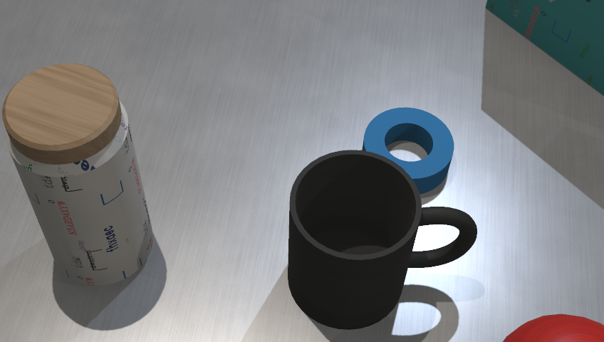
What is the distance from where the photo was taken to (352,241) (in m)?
0.535

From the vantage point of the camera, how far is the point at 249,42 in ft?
2.097

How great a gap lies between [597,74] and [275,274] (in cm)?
27.5

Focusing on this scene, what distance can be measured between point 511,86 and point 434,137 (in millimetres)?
91

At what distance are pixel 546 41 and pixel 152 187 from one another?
0.306 meters

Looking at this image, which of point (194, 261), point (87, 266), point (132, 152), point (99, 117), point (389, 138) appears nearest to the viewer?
point (99, 117)

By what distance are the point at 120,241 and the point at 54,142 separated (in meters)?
0.094

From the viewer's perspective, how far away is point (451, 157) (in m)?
0.558

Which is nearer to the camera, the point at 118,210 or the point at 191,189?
the point at 118,210

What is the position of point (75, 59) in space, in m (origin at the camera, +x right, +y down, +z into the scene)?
(-0.165, -0.081, 0.625)

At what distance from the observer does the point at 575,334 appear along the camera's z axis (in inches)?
16.84

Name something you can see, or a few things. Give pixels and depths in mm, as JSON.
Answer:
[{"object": "jar", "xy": [80, 171], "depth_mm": 422}]

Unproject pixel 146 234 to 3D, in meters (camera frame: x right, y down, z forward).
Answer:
(-0.092, 0.038, 0.509)

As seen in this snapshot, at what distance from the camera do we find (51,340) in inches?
19.52

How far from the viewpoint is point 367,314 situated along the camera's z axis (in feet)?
1.616

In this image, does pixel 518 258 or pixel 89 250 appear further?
pixel 518 258

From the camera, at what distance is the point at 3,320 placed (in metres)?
0.502

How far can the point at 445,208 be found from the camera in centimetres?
47.0
